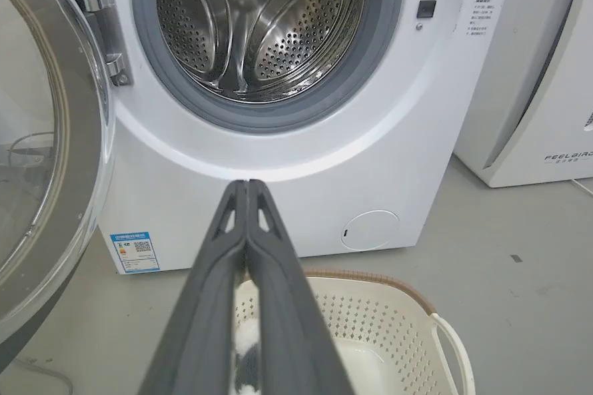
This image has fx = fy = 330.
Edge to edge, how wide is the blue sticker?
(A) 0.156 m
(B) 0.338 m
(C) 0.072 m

C

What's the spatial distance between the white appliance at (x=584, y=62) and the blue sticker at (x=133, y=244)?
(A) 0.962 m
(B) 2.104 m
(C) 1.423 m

A

